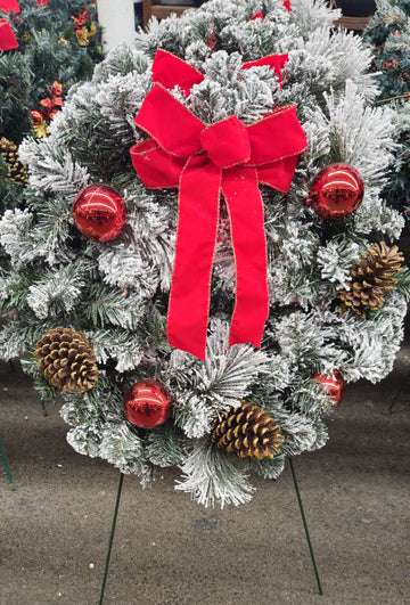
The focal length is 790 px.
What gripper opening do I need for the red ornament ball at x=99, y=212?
8.3 cm

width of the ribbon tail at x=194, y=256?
5.1 cm

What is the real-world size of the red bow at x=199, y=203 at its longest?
40.0 cm

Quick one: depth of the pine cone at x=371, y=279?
119.8 cm

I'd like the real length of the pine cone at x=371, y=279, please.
12.8 cm

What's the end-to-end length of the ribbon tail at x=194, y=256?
27.3 cm

